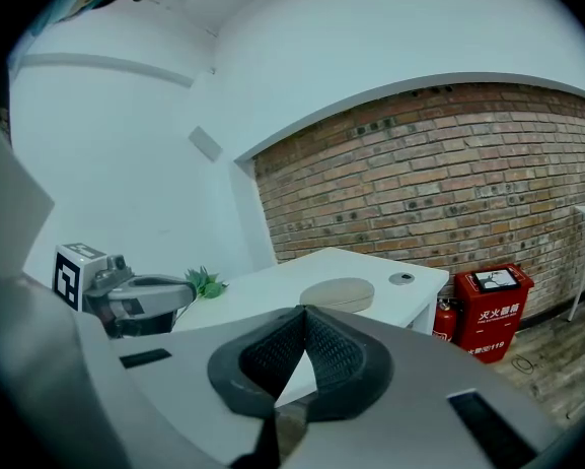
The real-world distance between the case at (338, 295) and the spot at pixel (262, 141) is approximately 849mm.
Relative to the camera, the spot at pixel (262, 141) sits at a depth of 776mm.
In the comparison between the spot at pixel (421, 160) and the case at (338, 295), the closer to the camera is the case at (338, 295).
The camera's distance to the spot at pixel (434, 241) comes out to 554mm.
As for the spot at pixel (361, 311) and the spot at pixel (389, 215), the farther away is the spot at pixel (389, 215).
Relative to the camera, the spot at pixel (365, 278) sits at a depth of 408mm.
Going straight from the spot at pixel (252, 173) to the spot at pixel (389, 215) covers 909mm.
